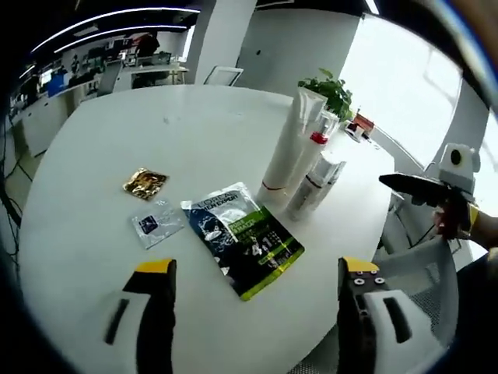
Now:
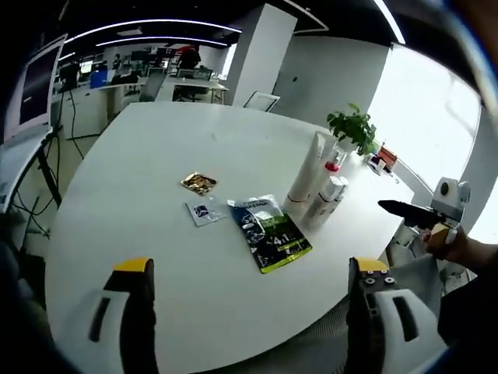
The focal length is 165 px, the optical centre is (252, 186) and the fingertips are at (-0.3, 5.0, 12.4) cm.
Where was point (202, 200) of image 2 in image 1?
[149, 208]
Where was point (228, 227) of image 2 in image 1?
[186, 241]
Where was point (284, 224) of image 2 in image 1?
[262, 222]
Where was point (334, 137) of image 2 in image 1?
[321, 98]
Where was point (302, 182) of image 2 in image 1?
[281, 162]
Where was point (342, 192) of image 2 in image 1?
[337, 172]
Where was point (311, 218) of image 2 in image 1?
[298, 209]
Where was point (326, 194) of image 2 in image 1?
[317, 177]
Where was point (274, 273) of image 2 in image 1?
[257, 296]
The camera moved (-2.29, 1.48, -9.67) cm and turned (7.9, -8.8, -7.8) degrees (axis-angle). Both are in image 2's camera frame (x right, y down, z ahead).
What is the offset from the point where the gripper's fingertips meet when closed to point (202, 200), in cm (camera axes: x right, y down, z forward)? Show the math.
In image 1: (149, 208)
Lens distortion: too large to triangulate
Depth ≈ 31.9 cm
Right of the camera ≈ -10.1 cm
Down from the camera ≈ 2.9 cm
Offset = (right, down, depth) − fingertips = (-10.1, 2.9, 31.9) − (-0.3, 5.0, 12.4) = (-9.8, -2.1, 19.5) cm
Would the fingertips close on that exact spot? no
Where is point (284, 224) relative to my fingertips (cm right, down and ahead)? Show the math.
In image 1: (262, 222)
Lens distortion: small
With the camera's turn undone = (262, 222) rotated by (-7.9, 8.8, 7.8) degrees = (282, 251)
Disparity in y = 251 − 224 = 27 px
Pixels from centre = 251 − 186 = 65 px
Depth = (focal length × move down − pixels from centre × move ahead) ÷ disparity = (165 × 1.48 − 65 × (-9.67)) ÷ 27 = (244.2 − (-628.55)) ÷ 27 = 872.75 ÷ 27 = 32.3 cm
Right of the camera ≈ 6.5 cm
Down from the camera ≈ 7.6 cm
Offset = (right, down, depth) − fingertips = (6.5, 7.6, 32.3) − (-0.3, 5.0, 12.4) = (6.8, 2.6, 19.9) cm
Would the fingertips close on that exact spot? no
